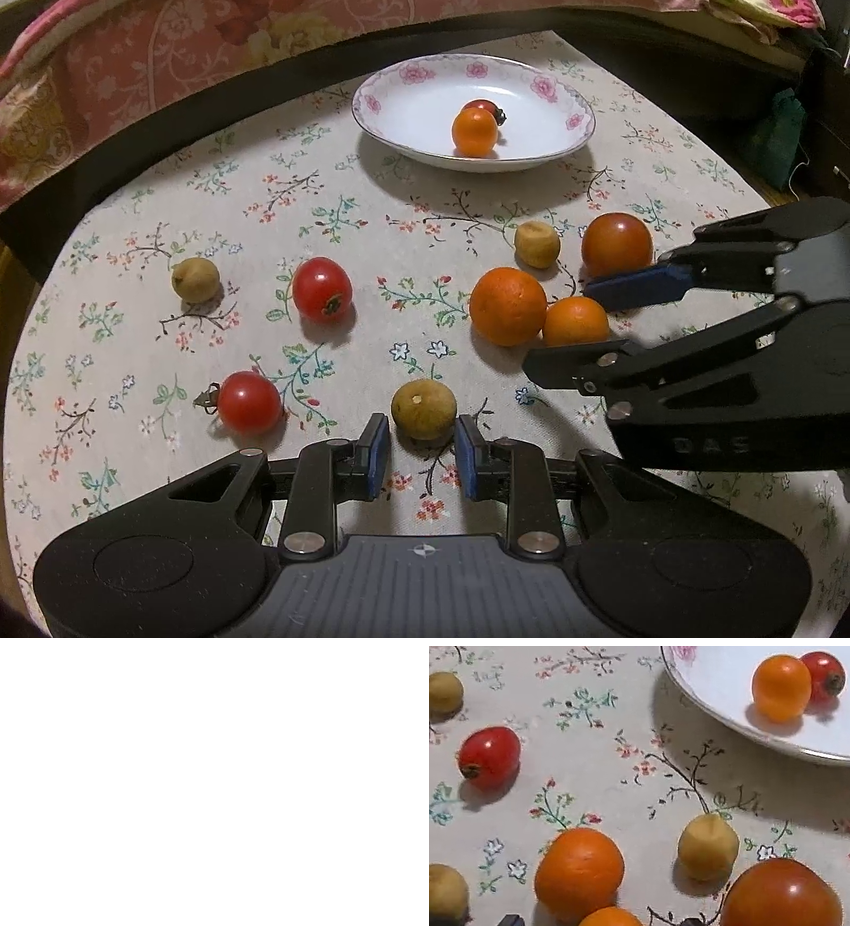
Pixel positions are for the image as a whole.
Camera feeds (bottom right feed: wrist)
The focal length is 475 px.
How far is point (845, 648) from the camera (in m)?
0.27
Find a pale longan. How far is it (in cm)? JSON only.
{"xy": [707, 846], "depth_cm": 18.2}
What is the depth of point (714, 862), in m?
0.18
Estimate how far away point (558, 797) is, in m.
0.23
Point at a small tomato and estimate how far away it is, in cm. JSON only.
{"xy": [824, 676], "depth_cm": 22.3}
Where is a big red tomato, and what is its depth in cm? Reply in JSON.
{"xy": [782, 910], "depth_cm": 14.4}
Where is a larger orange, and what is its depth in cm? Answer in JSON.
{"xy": [579, 874], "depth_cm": 17.0}
